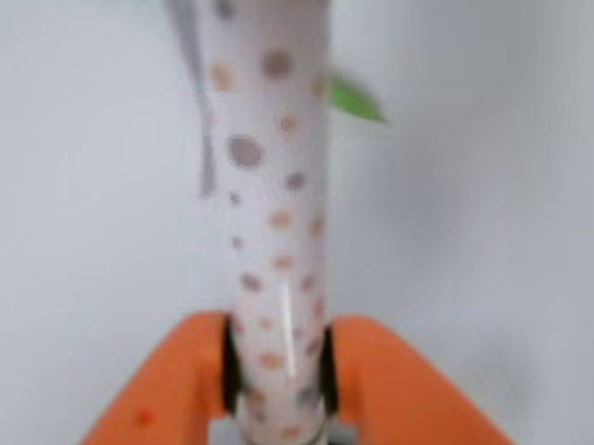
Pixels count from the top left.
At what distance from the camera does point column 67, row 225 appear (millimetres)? about 170 millimetres
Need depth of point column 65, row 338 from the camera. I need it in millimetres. about 181 millimetres
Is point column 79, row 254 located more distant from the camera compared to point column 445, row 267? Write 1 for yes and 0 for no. 0
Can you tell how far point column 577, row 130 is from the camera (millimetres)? about 251 millimetres
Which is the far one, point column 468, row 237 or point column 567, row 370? point column 567, row 370
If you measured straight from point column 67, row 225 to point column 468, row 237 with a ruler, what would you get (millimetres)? about 156 millimetres
